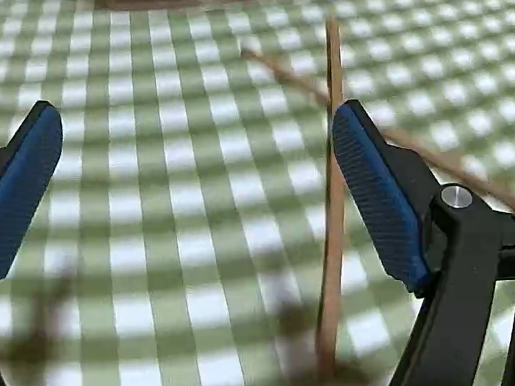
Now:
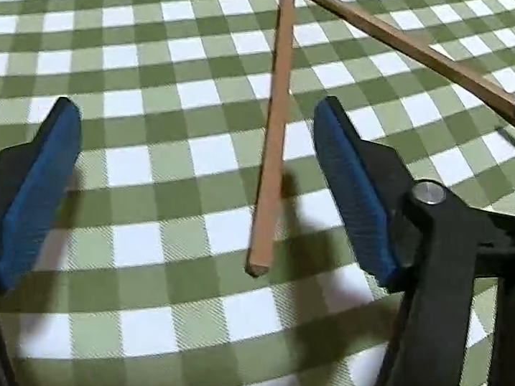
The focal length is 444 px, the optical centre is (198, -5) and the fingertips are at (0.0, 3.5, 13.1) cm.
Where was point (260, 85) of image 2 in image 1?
[316, 222]
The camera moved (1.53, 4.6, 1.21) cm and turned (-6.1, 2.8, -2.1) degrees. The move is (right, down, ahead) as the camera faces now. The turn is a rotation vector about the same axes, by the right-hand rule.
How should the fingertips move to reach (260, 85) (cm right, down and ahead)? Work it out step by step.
Match in image 1: (316, 222)
Lens distortion: too large to triangulate
Estimated depth ≈ 17.4 cm
Right of the camera = (x − centre x) × depth ÷ focal length = (260 − 198) × 17.4 ÷ 444 = 2.4 cm
Down from the camera = (y − centre y) × depth ÷ focal length = (85 − (-5)) × 17.4 ÷ 444 = 3.5 cm
Offset = (right, down, depth) − fingertips = (2.4, 3.5, 17.4) − (0.0, 3.5, 13.1) = (2.4, 0.0, 4.3) cm
Between the fingers? no
